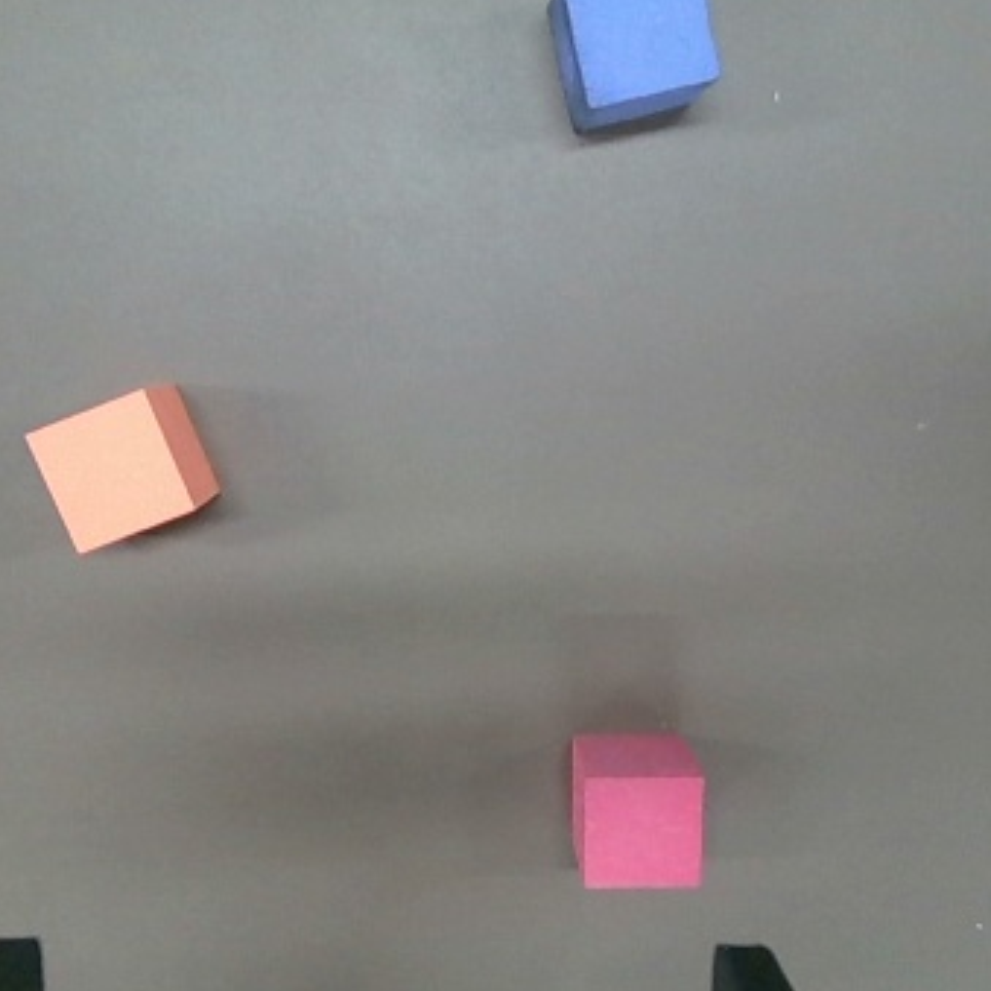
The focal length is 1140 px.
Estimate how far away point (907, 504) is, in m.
0.587
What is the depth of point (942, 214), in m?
0.557
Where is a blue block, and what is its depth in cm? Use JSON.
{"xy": [629, 16], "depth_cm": 47.9}
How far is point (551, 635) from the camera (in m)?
0.598
